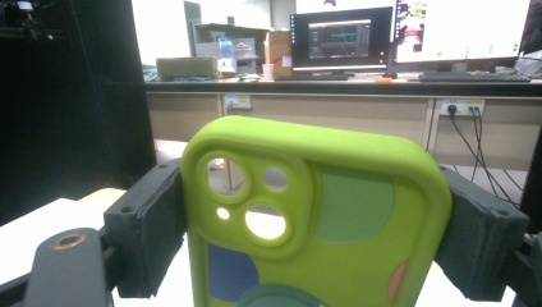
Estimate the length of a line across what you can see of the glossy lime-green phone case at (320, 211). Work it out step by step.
Physical size ≈ 7.7 cm
Opposite edges: (187, 211), (449, 211)
Size in the image = 449 - 187 = 262 px
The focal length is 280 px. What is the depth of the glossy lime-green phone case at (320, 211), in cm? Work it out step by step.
Depth = focal length × physical size / size in the image = 280 × 7.7 / 262 = 8.2 cm
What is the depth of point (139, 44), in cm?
130.6
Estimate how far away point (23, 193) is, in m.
1.139
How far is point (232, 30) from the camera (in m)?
3.648
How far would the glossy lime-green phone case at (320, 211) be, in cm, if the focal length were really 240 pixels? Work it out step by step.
Depth = focal length × physical size / size in the image = 240 × 7.7 / 262 = 7.1 cm
